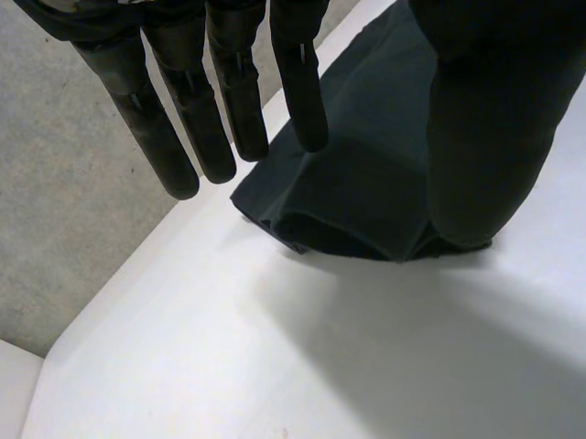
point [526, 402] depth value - 5.0 inches.
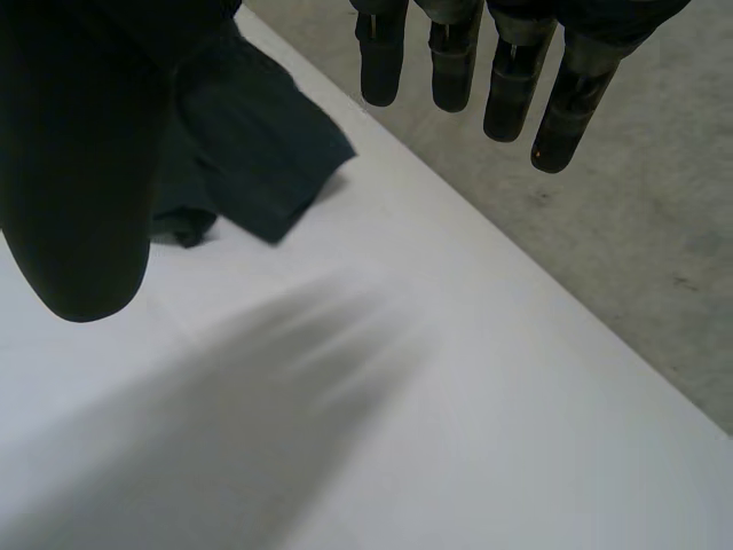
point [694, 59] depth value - 20.3 inches.
